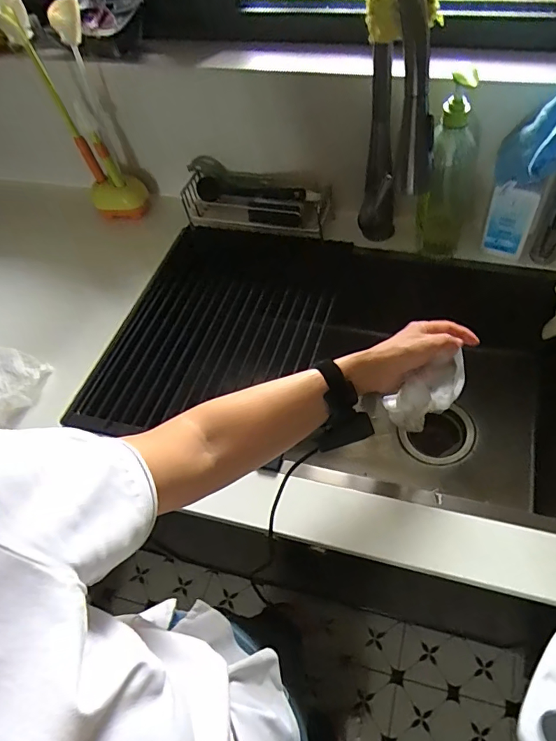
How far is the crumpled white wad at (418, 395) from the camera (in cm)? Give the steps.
Edge pixels: (389, 419), (464, 360)
True size ≈ 13.0 cm
Size in pixels = √((464 − 389)² + (419 − 360)²) = 95 px
Focal length ≈ 440 px
Distance from the camera = focal length × true size ÷ size in pixels = 440 × 13.0 ÷ 95 = 60.2 cm
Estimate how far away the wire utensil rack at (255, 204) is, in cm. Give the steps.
Edge pixels: (181, 196), (326, 218)
True size ≈ 26.8 cm
Size in pixels = √((326 − 181)² + (218 − 196)²) = 147 px
Distance from the camera = focal length × true size ÷ size in pixels = 440 × 26.8 ÷ 147 = 80.2 cm
